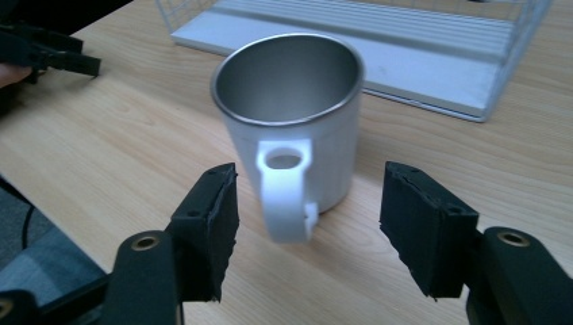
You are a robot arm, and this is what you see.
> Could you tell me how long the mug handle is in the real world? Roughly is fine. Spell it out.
Five centimetres.
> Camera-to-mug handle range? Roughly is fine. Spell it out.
Fifteen centimetres.
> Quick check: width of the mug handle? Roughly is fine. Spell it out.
Two centimetres.
